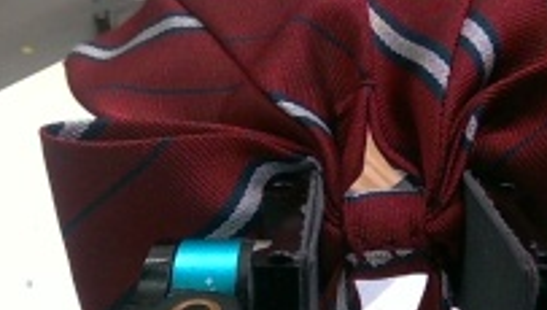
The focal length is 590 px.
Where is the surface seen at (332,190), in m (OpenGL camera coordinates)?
(0.010, -0.006, -0.093)

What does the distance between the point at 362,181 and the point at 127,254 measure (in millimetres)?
40

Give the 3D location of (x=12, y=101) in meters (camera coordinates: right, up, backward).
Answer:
(-0.162, 0.033, -0.387)

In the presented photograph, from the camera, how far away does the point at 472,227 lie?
85 mm

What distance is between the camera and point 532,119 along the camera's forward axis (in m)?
0.09

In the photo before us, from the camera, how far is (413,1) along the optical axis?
3.77 inches

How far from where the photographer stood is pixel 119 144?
0.09m

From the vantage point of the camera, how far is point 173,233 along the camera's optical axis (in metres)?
0.09

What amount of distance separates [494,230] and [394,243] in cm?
2.0

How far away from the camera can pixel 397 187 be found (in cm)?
9.7

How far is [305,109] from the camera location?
0.09 metres

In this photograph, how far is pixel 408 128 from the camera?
9.6 cm

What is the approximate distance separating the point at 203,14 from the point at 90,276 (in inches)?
1.87

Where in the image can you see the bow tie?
[394,71]

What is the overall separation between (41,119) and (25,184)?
5.5 cm
